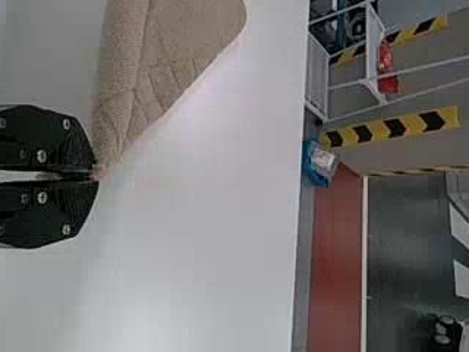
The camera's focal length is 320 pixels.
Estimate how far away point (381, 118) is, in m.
1.982
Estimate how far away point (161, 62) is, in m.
0.319
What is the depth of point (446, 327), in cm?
381.5
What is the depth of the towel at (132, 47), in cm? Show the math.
Real span ≈ 9.8 cm
Edges: (104, 21), (181, 93)
Apparent span = √((181 - 104)² + (93 - 21)²) = 105 px
Distance = focal length · real span / apparent span = 320 · 9.8 / 105 = 29.9 cm
